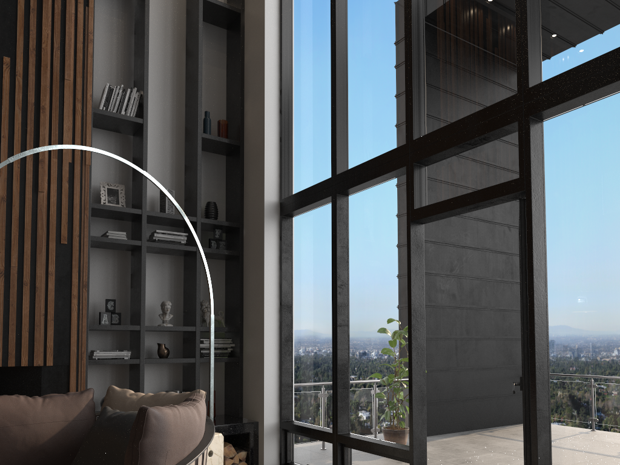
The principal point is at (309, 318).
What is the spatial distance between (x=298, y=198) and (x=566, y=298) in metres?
2.61

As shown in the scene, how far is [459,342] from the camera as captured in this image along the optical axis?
714 centimetres

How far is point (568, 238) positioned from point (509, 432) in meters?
4.94

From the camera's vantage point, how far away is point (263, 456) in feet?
15.7

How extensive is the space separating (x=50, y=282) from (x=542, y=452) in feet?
11.8

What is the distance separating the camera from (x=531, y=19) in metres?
2.85

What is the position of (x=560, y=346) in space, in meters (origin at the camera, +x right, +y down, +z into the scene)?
(1.29, 0.14, 2.74)

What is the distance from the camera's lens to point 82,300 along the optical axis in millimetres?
4223

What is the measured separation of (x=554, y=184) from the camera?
2.79 m

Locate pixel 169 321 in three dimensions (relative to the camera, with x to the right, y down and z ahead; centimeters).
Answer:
(-135, 3, 511)

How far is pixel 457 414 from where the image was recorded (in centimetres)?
705

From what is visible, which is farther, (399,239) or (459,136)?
(399,239)

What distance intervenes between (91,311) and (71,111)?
1.66 m

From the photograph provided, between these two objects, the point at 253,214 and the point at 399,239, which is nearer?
the point at 399,239

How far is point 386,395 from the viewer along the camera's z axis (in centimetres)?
383

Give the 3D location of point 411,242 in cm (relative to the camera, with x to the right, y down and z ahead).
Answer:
(67, -51, 352)

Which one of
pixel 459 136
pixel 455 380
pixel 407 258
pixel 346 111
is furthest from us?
pixel 455 380

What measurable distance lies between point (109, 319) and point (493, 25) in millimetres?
3649

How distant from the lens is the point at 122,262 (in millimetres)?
4888

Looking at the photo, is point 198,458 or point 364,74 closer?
point 198,458

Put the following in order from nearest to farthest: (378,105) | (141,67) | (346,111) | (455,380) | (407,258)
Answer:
(407,258), (378,105), (346,111), (141,67), (455,380)

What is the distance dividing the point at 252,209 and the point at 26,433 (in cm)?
289

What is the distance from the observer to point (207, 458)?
12.2 ft
